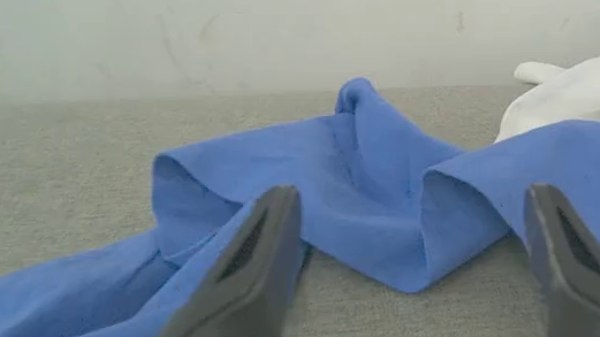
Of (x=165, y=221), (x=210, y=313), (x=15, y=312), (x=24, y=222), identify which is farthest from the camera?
(x=24, y=222)

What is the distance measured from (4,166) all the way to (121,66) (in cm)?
23.2

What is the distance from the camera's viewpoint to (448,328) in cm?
20.7

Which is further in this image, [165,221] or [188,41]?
[188,41]

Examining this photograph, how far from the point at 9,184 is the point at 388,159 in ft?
0.632

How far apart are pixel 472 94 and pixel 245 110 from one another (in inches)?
6.13

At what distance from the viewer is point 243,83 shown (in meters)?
0.564

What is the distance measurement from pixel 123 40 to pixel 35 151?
0.214 meters

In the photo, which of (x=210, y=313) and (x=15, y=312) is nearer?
(x=210, y=313)

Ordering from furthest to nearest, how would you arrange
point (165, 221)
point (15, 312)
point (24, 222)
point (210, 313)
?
1. point (24, 222)
2. point (165, 221)
3. point (15, 312)
4. point (210, 313)

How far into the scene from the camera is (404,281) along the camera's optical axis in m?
0.220

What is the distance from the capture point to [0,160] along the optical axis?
347 millimetres

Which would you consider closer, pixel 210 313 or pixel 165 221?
pixel 210 313

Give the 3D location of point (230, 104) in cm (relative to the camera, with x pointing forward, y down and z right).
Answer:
(39.0, -4.2, -4.3)

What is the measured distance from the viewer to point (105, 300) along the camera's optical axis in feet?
0.702

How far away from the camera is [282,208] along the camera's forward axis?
0.098 metres

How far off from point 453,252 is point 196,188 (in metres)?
0.107

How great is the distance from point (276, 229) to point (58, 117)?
33.3 centimetres

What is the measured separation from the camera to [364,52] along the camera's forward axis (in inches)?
21.30

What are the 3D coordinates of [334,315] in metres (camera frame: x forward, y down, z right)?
(0.219, 0.054, 0.013)

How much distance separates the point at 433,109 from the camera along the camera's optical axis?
0.368m

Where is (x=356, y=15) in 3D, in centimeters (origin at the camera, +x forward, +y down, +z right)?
(51.9, -14.0, 5.0)

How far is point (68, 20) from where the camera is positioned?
530mm
